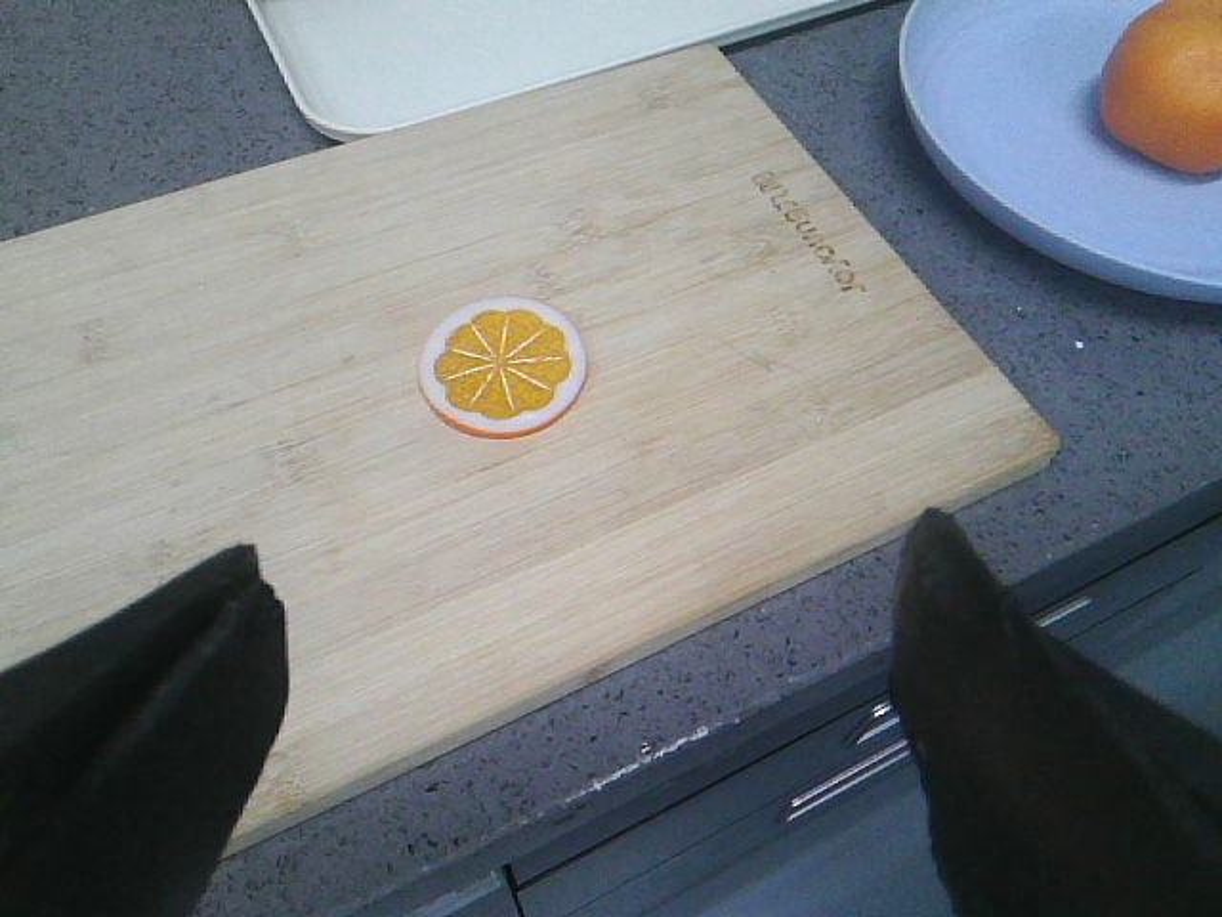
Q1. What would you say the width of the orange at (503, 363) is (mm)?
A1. Roughly 55mm

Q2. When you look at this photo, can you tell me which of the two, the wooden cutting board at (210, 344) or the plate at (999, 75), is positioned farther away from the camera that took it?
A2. The plate

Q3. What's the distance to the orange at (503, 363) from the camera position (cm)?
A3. Roughly 31.9cm

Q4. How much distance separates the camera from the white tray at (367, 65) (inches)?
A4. Roughly 16.9in

